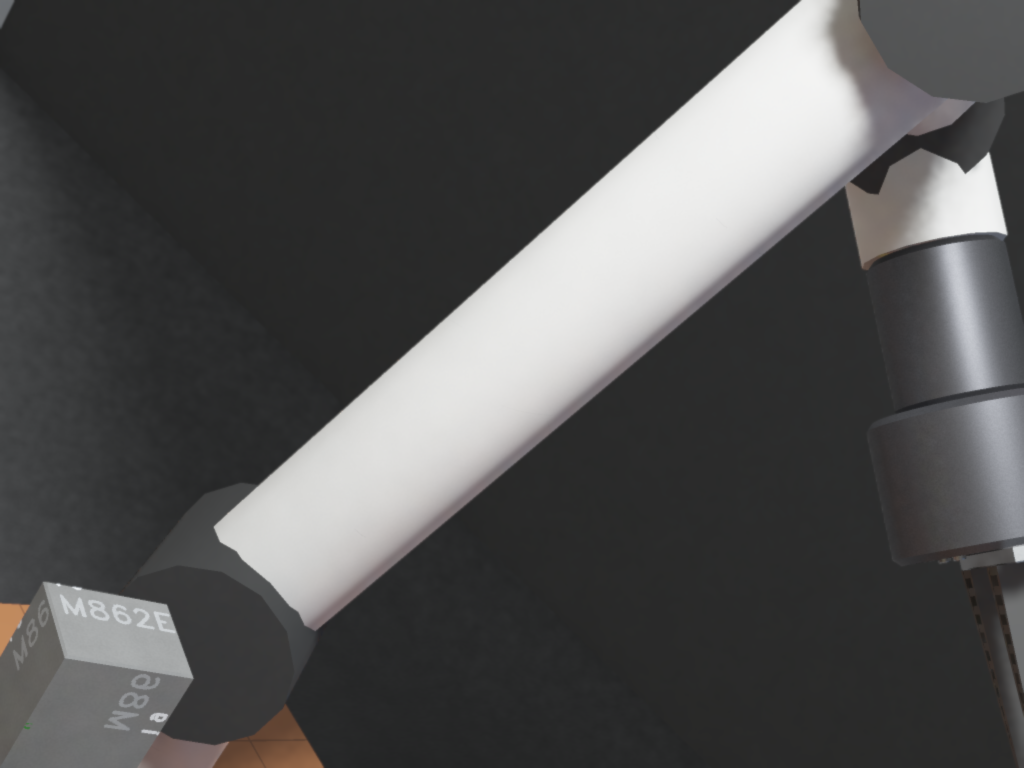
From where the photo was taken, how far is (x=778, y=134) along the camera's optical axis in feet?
1.856

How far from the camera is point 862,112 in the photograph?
561mm

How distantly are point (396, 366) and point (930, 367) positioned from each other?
205 millimetres

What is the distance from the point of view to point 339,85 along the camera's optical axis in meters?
3.447

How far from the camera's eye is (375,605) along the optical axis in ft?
9.476

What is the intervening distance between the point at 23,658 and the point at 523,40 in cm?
276.4

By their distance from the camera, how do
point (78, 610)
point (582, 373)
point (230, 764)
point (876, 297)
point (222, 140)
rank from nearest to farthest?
point (78, 610)
point (582, 373)
point (876, 297)
point (230, 764)
point (222, 140)

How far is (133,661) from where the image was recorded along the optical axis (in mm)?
556

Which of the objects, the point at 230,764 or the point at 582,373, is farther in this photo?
the point at 230,764

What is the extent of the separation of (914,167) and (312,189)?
2894 millimetres

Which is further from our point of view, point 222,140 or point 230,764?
point 222,140

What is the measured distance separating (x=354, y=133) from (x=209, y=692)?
285.5cm

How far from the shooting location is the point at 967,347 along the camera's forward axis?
0.658 m

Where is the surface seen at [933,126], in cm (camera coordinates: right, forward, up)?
(16.1, 65.8, 9.8)

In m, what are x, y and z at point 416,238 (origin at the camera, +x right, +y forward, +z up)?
(-0.186, 3.361, 0.284)

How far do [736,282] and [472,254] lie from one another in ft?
1.809

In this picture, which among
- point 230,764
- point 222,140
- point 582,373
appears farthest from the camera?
point 222,140

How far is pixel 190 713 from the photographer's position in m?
0.655

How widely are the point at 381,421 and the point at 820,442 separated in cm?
238.5

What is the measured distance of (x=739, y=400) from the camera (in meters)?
3.015

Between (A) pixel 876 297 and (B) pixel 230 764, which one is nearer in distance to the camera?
(A) pixel 876 297

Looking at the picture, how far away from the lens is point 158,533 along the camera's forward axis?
8.876ft

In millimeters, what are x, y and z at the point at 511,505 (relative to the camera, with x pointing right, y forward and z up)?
(-1, 3266, -230)
